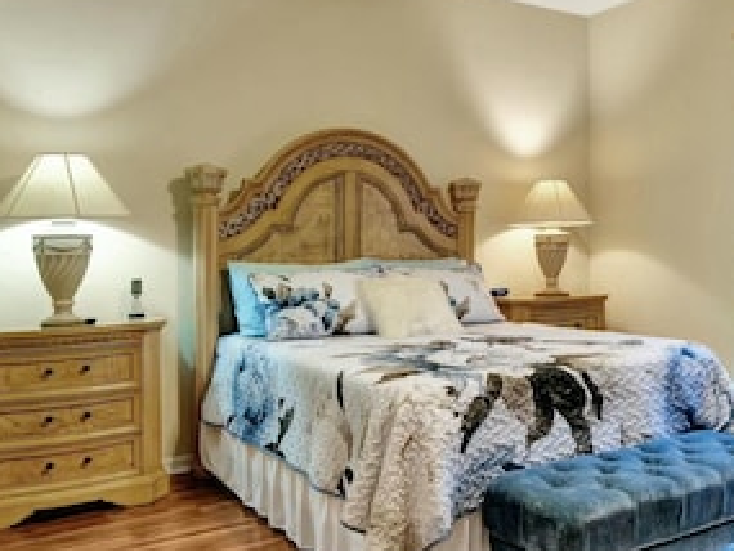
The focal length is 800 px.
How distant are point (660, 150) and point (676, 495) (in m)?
3.05

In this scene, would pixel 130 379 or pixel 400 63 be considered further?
pixel 400 63

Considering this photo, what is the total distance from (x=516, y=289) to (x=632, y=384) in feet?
7.94

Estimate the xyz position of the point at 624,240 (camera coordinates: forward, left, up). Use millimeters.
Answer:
(5117, -1726, 232)

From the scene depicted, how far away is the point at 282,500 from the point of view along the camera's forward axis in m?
3.30

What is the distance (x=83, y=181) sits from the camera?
3.72 meters

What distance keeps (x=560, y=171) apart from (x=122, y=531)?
338 cm

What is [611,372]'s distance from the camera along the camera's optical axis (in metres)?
2.74

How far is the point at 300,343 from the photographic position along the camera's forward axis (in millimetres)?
3629

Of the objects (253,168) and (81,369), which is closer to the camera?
(81,369)

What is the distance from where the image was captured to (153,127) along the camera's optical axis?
4215 millimetres

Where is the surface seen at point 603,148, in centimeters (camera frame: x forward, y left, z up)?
(528, -164, 88)

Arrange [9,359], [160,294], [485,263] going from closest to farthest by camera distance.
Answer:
[9,359]
[160,294]
[485,263]

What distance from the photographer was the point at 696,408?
2.88 m

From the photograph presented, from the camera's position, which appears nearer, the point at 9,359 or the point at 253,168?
the point at 9,359

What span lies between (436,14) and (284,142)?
1.29 m

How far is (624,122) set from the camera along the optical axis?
5.08 m

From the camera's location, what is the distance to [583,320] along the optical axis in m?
4.83

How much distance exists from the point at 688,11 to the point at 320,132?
234 cm

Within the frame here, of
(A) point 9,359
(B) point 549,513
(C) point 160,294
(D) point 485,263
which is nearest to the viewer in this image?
(B) point 549,513

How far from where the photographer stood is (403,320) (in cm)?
377

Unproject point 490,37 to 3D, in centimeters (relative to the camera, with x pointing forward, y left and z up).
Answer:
(503, -81, 154)

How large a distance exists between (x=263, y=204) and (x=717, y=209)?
8.40 feet
